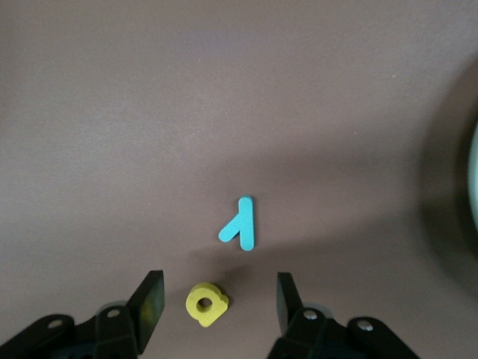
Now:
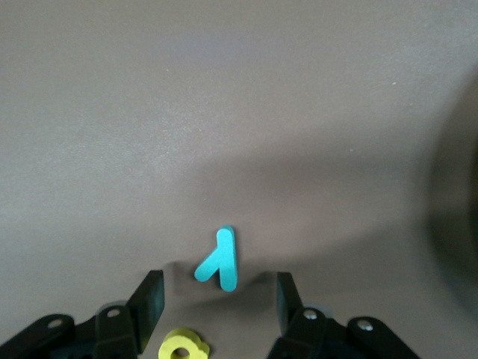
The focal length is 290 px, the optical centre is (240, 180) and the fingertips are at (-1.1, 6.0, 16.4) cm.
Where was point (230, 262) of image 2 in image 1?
[250, 225]
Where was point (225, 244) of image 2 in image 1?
[245, 210]
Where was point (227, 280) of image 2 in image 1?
[246, 241]
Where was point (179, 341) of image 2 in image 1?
[204, 292]
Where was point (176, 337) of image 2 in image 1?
[201, 289]
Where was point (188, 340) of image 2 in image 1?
[211, 292]
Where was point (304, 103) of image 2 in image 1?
[316, 92]
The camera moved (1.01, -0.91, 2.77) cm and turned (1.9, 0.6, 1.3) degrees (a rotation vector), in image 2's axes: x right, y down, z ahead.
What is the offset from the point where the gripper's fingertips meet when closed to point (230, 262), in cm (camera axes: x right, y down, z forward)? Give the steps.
In image 1: (250, 225)
Lens distortion: small
With the camera's turn undone = (250, 225) rotated by (-1.9, -0.6, -1.3) degrees = (248, 235)
Shift in y = 235 - 262 = -27 px
Pixels from centre = 235 - 180 = 55 px
Depth = (focal length * move down - pixels from centre * move ahead) / shift = (290 * (-0.91) - 55 * 2.77) / (-27) = (-263.9 - 152.35) / (-27) = -416.25 / (-27) = 15.4 cm
Right of the camera = (x - centre x) * depth / focal length = (230 - 240) * 15.4 / 290 = -0.5 cm
Down from the camera = (y - centre y) * depth / focal length = (262 - 180) * 15.4 / 290 = 4.4 cm
From the fingertips = (right, down, depth) - fingertips = (-0.5, 4.4, 15.4) - (-1.1, 6.0, 16.4) = (0.6, -1.6, -1.0) cm
Would the fingertips close on that exact spot? maybe
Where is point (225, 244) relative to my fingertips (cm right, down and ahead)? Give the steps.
In image 1: (245, 210)
Lens distortion: small
With the camera's turn undone = (245, 210) rotated by (-1.9, -0.6, -1.3) degrees = (243, 220)
Shift in y = 220 - 244 = -24 px
Pixels from centre = 220 - 180 = 40 px
Depth = (focal length * move down - pixels from centre * move ahead) / shift = (290 * (-0.91) - 40 * 2.77) / (-24) = (-263.9 - 110.8) / (-24) = -374.7 / (-24) = 15.6 cm
Right of the camera = (x - centre x) * depth / focal length = (225 - 240) * 15.6 / 290 = -0.8 cm
Down from the camera = (y - centre y) * depth / focal length = (244 - 180) * 15.6 / 290 = 3.4 cm
From the fingertips = (right, down, depth) - fingertips = (-0.8, 3.4, 15.6) - (-1.1, 6.0, 16.4) = (0.3, -2.6, -0.8) cm
Would the fingertips close on that exact spot? no
